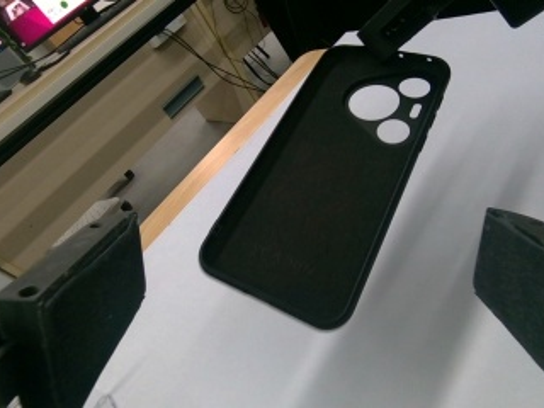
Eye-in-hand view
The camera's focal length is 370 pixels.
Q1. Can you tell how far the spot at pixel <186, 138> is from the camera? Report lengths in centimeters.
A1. About 220 centimeters.

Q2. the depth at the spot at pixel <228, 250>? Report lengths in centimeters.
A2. I'd estimate 18 centimeters.

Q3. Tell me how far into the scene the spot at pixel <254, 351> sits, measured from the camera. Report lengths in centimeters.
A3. 28 centimeters from the camera.

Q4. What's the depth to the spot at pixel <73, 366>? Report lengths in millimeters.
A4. I'd say 66 millimeters.

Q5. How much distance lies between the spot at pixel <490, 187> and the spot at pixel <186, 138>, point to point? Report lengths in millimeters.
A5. It's about 2073 millimeters.

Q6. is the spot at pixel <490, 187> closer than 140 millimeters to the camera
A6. Nope.

